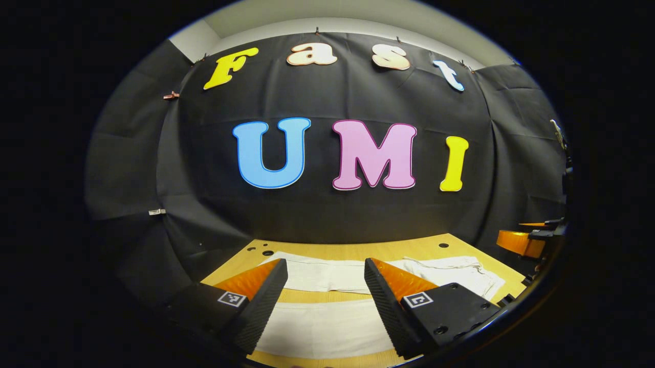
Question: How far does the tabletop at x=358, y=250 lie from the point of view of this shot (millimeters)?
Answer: 689 mm from the camera.

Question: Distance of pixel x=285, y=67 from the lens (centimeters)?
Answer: That's 54.1 cm.

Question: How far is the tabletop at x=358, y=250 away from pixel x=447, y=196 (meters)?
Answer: roughly 0.534 m

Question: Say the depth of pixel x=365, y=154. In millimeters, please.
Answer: Maybe 603 mm.

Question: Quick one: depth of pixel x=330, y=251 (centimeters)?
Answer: Pixel x=330, y=251 sits about 68.9 cm away.

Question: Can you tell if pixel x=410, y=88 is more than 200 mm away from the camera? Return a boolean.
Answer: True

